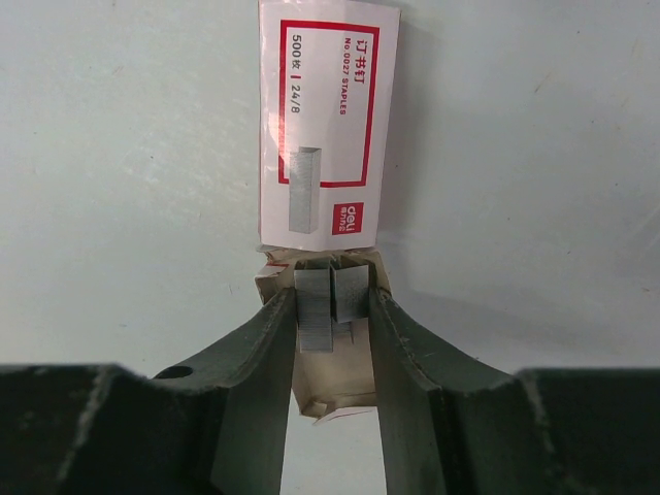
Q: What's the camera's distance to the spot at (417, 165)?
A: It's about 13.4 cm away.
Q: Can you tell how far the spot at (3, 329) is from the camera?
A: Depth: 16.1 cm.
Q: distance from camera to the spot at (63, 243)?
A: The camera is 14.7 cm from the spot at (63, 243).
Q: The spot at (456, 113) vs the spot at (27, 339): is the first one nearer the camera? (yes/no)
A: yes
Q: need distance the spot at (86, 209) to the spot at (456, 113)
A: About 13.1 cm, straight-line.
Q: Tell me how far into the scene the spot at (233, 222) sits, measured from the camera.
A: Roughly 14.3 cm from the viewpoint.
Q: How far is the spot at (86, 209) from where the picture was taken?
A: Estimated at 14.2 cm.
